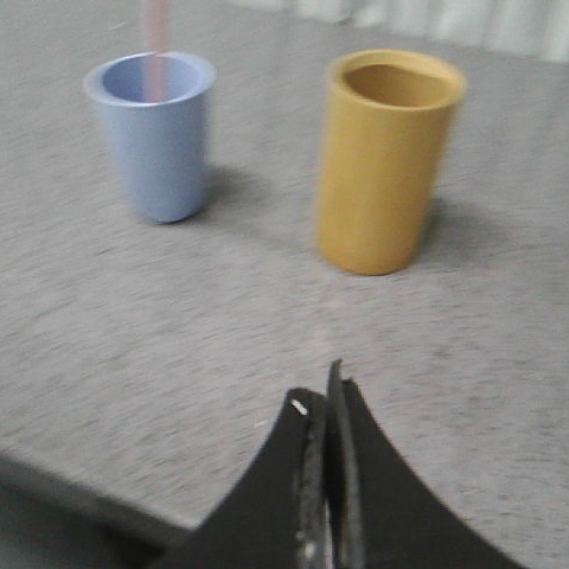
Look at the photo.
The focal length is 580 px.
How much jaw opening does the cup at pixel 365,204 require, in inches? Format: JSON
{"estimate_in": 2.9}
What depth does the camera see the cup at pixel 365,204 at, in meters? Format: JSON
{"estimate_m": 0.375}
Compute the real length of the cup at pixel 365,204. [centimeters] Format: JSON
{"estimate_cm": 14.8}
